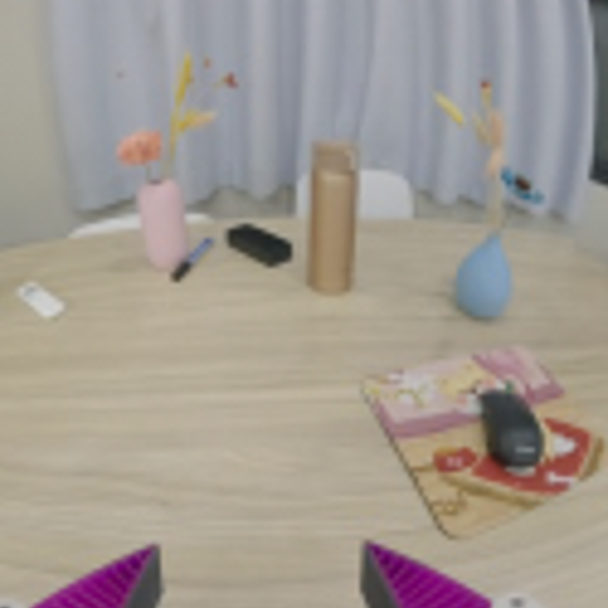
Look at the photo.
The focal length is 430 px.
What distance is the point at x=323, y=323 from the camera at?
About 55.4 cm.
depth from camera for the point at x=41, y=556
About 25.4 cm.
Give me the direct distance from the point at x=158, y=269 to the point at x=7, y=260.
About 39.3 cm.
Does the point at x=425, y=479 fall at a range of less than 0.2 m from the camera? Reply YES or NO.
NO.
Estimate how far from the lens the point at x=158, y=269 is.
About 67.2 cm.
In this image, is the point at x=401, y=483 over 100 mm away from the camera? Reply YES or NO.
YES.
